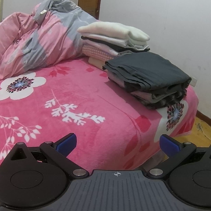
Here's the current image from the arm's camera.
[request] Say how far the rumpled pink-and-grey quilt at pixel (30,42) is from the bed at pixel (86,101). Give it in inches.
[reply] 18.4
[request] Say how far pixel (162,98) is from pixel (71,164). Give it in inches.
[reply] 14.5
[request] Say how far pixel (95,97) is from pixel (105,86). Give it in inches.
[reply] 3.2
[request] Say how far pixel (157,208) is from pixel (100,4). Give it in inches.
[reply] 86.8
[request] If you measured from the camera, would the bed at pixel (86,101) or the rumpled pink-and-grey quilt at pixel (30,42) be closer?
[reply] bed
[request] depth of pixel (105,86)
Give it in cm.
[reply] 46.6
